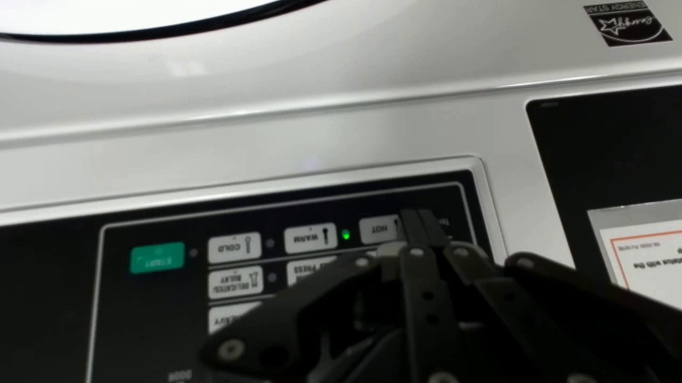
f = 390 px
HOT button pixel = (375, 230)
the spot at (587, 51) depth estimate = 215 mm
